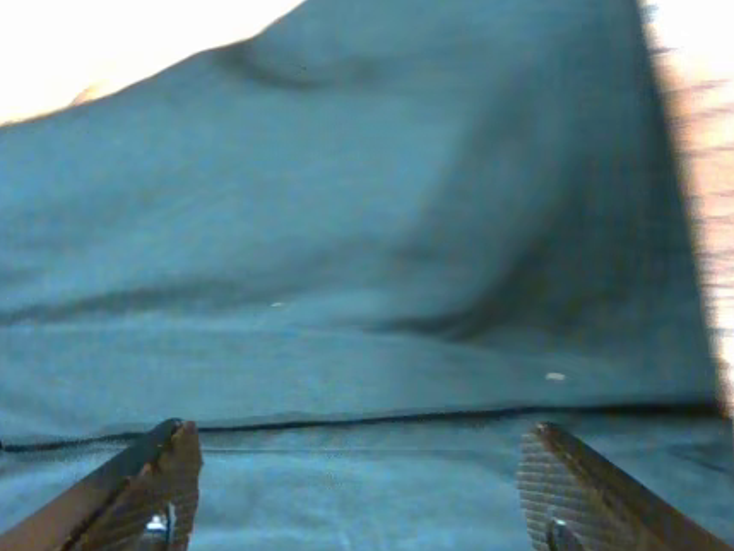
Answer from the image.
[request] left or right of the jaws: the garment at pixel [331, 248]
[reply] left
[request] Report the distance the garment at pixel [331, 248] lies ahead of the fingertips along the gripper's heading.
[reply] 11.6 cm
